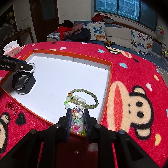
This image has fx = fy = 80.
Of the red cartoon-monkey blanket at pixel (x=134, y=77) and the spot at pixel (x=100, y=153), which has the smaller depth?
the spot at pixel (x=100, y=153)

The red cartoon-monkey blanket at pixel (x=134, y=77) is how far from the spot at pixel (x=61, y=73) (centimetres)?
~22.1 centimetres

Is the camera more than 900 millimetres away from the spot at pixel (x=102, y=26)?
yes

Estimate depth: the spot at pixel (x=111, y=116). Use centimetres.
~14.2 centimetres

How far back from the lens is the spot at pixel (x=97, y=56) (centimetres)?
~27.4 centimetres

